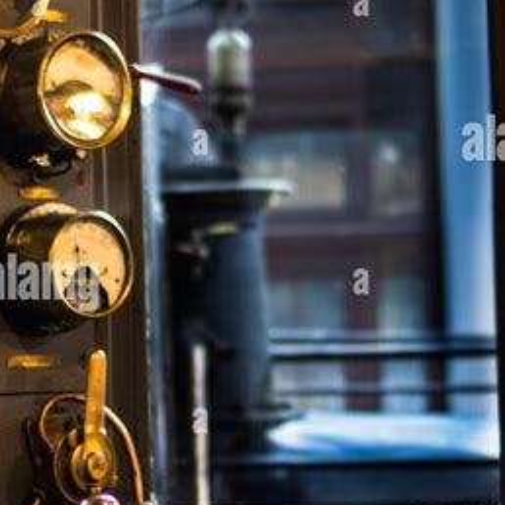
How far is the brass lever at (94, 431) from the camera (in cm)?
353.9
